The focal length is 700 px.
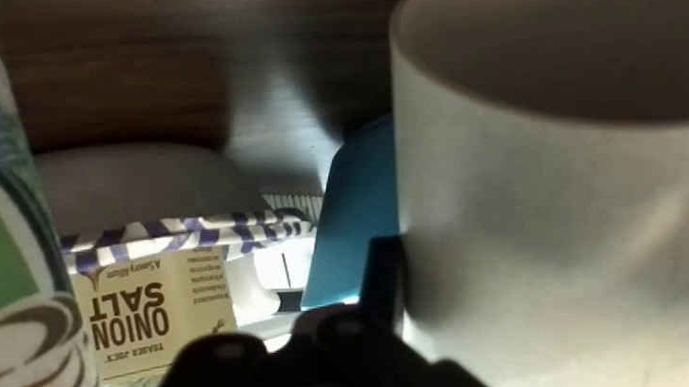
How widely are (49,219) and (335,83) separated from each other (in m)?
0.099

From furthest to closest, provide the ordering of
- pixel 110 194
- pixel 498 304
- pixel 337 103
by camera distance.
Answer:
pixel 337 103
pixel 110 194
pixel 498 304

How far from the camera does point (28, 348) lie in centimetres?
13.0

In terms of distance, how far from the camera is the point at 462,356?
0.476 ft

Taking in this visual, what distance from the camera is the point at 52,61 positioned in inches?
6.56

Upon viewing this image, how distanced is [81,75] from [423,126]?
96 millimetres

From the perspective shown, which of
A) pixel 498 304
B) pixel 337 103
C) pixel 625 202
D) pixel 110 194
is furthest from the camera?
pixel 337 103

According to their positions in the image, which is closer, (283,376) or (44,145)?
(283,376)

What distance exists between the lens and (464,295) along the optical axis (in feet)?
0.446

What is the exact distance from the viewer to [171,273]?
258mm

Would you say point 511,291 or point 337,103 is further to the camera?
point 337,103

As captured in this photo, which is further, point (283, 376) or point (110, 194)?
point (110, 194)

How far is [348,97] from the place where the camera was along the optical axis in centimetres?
24.0

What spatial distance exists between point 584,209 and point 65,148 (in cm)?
17.3

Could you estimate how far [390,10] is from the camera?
0.571 feet

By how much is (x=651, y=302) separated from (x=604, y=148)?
1.44 inches

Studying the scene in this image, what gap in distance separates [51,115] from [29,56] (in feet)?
0.132

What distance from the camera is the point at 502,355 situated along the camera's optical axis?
0.137m

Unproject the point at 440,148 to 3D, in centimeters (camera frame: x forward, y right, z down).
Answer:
(12.1, 1.7, -0.8)

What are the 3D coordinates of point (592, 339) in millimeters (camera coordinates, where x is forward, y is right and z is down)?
(127, 47, 28)

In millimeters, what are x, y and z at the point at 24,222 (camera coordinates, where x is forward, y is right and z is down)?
(141, -59, 5)

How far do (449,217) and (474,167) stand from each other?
0.015 meters

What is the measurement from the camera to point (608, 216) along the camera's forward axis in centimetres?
10.9
